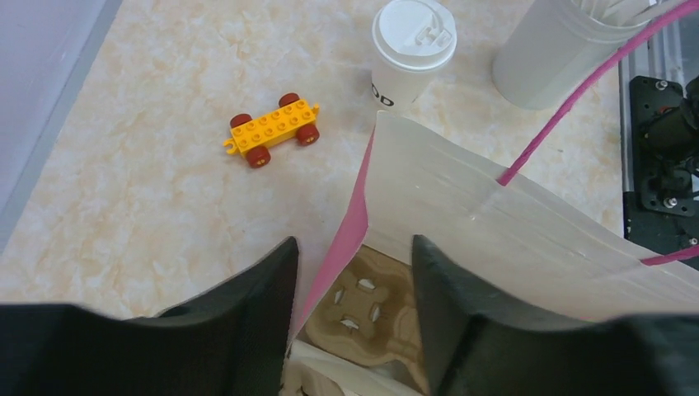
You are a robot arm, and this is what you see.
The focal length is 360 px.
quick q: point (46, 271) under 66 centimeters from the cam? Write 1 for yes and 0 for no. 1
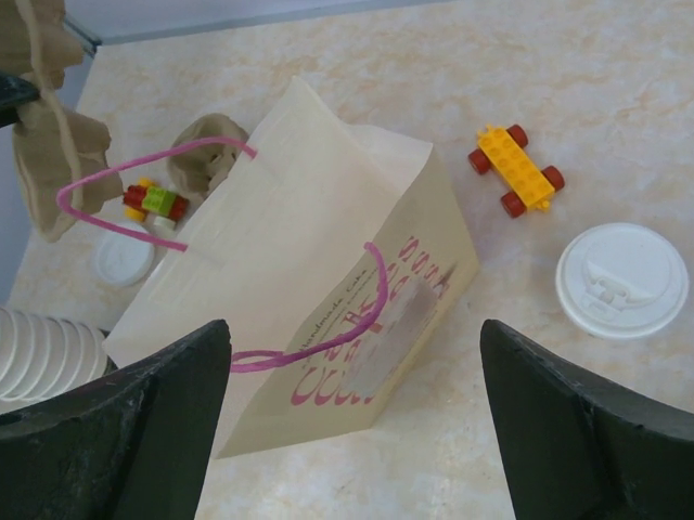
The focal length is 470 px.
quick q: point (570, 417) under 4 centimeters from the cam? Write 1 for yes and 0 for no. 0
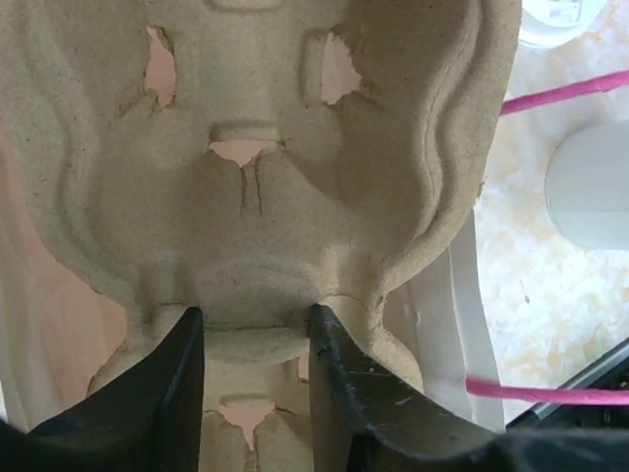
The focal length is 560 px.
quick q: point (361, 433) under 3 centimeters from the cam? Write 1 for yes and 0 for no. 0
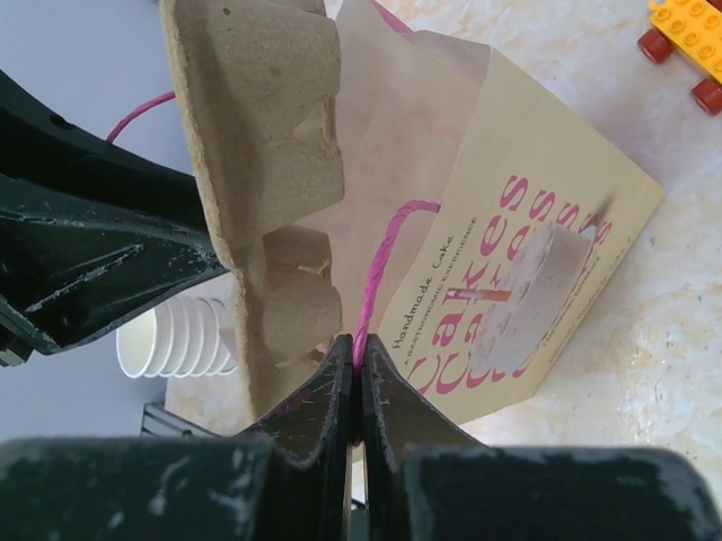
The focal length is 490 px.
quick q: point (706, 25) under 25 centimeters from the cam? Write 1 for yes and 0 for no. 0
